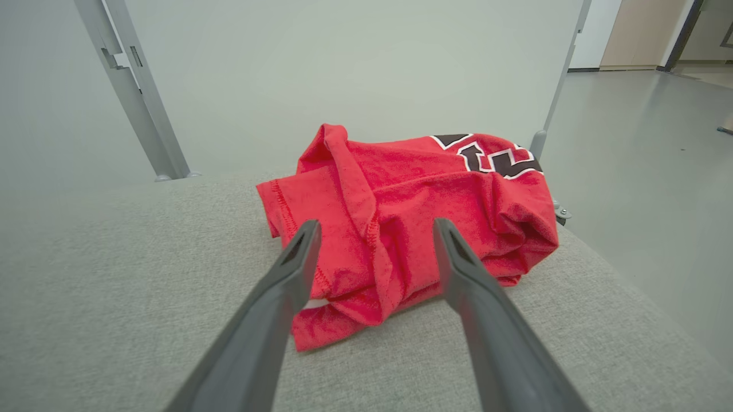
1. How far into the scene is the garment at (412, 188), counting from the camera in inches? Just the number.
7.6
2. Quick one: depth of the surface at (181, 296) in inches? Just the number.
7.8
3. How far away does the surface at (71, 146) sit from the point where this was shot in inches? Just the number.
22.1
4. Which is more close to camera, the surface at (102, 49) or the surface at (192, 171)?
surface at (102, 49)
